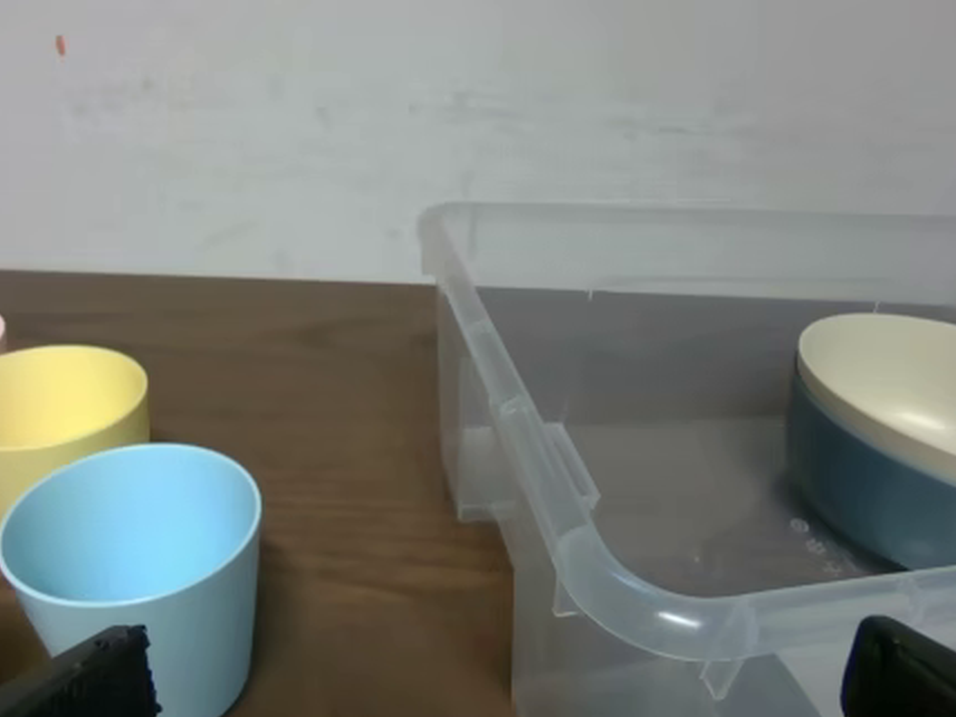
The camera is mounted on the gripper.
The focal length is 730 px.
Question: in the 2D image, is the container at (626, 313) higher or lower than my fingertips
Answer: Higher

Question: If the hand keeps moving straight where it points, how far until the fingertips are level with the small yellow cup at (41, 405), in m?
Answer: 0.210m

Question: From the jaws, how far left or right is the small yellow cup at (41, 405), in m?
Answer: Left 0.193m

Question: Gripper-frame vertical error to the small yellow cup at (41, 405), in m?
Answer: Down 0.066m

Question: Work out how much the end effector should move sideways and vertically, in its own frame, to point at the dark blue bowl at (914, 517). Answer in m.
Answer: Right 0.202m, down 0.124m

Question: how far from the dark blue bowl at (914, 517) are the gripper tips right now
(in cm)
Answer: 31.7cm

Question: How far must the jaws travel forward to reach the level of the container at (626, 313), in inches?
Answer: 12.8in

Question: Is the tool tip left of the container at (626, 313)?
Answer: Yes

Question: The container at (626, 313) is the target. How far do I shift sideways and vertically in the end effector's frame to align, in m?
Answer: Right 0.080m, down 0.064m

